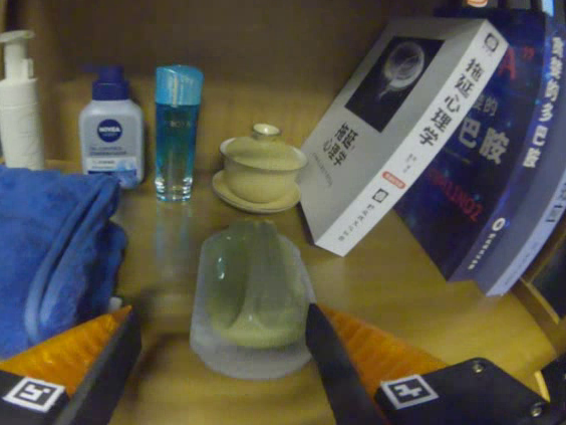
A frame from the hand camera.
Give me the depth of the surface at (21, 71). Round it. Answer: I'd say 19 centimeters.
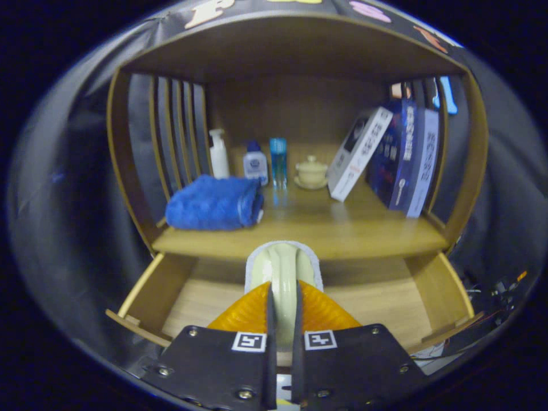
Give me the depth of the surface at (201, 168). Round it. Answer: I'd say 46 centimeters.
